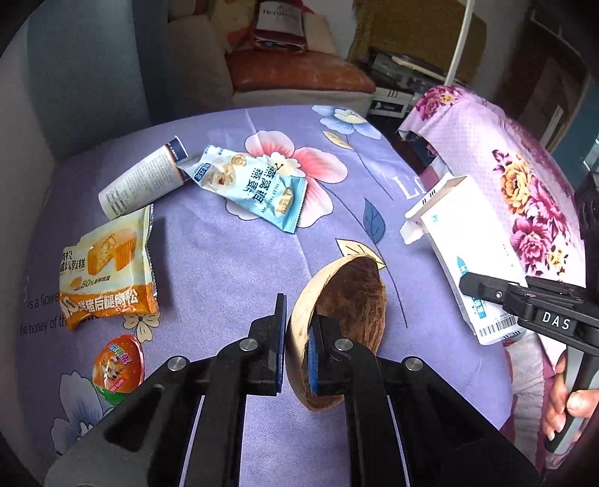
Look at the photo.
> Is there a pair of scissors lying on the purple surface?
No, there is not.
> Camera distance of the point at (x=283, y=49)? A rough figure will do.
31 inches
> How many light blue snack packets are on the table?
One packet.
> The brown half coconut shell located at (x=347, y=299) is how far from the camera? A rough figure will do.
6 inches
> What's the straight distance from the orange cake wrapper located at (x=109, y=270) over to the cloth located at (x=224, y=270)? A rough figure will do.
4 inches
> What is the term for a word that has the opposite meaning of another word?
A word with the opposite meaning of another is called an antonym.
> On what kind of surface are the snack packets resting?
A purple, flower-patterned tablecloth.
